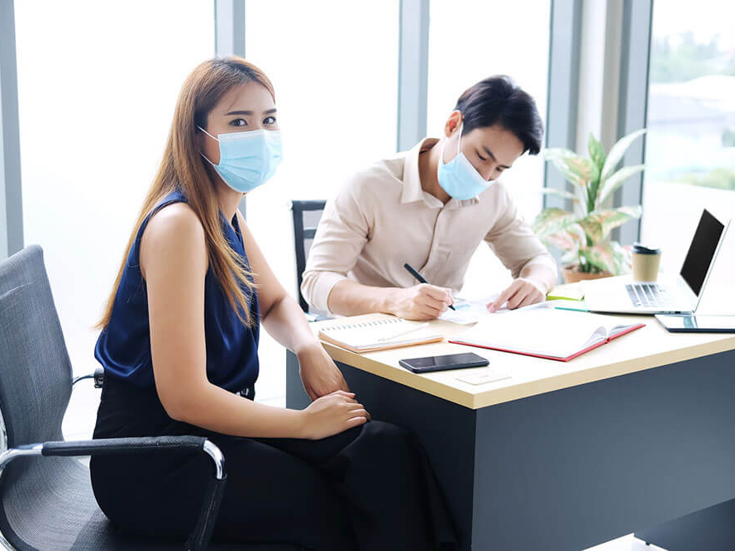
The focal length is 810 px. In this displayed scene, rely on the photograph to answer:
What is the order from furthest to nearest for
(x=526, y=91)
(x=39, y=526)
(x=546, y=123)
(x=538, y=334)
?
(x=546, y=123) > (x=526, y=91) > (x=538, y=334) > (x=39, y=526)

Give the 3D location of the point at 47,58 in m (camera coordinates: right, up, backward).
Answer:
(-1.09, 0.74, -2.78)

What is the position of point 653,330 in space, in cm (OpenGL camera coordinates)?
(62, -12, -174)

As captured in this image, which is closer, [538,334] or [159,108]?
[538,334]

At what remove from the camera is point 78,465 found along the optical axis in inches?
64.9

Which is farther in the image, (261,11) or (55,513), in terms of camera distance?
(261,11)

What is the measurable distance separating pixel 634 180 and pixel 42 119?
2872 millimetres

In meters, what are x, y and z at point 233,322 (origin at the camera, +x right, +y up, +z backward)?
(-0.26, -0.09, -1.55)

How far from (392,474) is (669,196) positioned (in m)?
3.13

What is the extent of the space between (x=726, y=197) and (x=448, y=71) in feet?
4.76

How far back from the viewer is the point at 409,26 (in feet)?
12.1

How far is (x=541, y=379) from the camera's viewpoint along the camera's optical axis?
4.58 ft

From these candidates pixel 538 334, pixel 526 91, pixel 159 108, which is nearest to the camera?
pixel 538 334

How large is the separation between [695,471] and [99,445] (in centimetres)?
125

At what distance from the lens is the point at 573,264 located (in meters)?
3.91

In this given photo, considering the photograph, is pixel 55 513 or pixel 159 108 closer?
pixel 55 513

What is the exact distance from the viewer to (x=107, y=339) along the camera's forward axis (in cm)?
152

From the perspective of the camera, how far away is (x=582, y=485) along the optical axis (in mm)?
1554

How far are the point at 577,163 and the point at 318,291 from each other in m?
2.08

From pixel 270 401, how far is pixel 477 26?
2.13 meters

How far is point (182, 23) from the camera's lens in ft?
10.2

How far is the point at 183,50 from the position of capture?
3112 mm

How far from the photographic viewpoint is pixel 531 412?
1.44m
